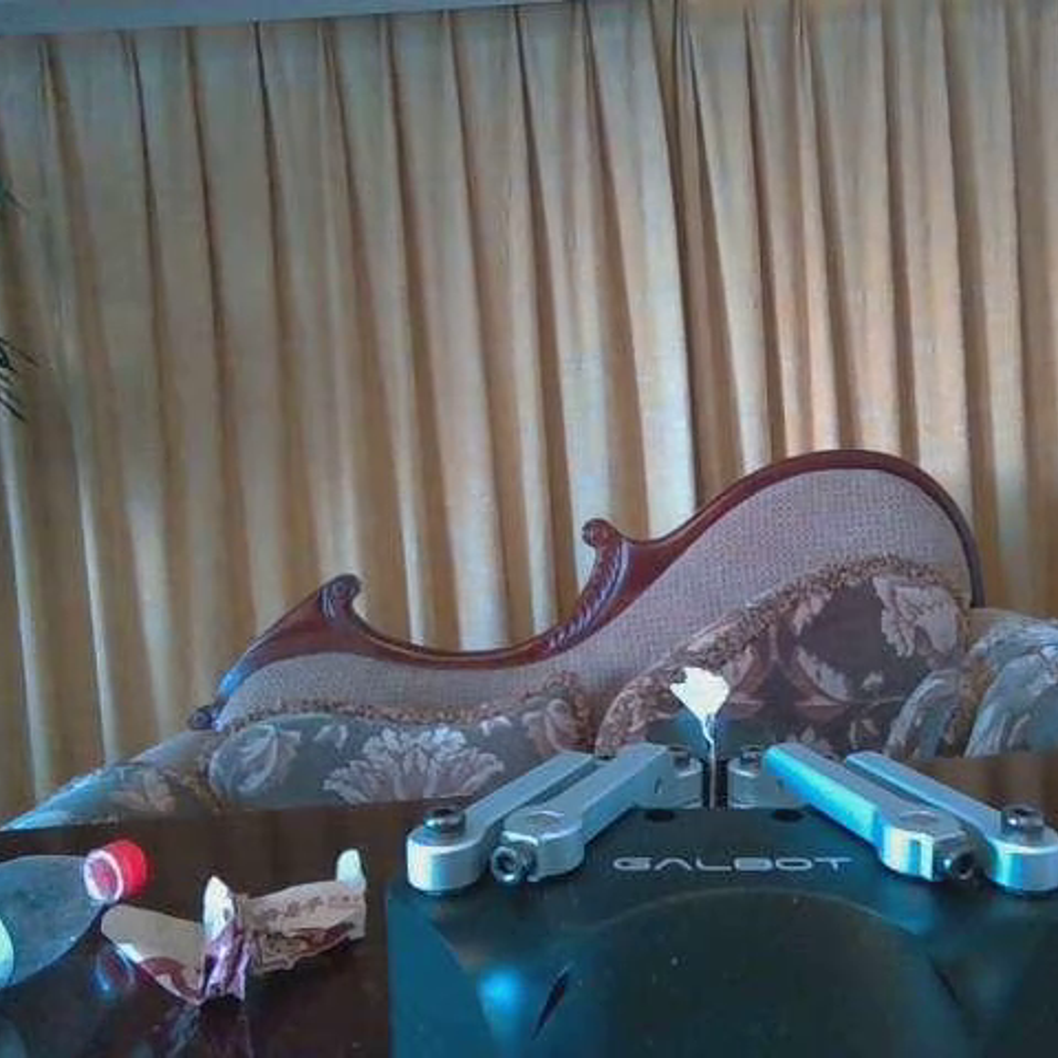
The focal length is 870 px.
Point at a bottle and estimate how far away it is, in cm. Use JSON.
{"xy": [31, 902], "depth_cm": 44.6}
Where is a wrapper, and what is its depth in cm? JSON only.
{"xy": [263, 920], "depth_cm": 45.2}
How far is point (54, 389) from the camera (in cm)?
232.4
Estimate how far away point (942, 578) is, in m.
1.64
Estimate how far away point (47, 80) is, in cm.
228.3
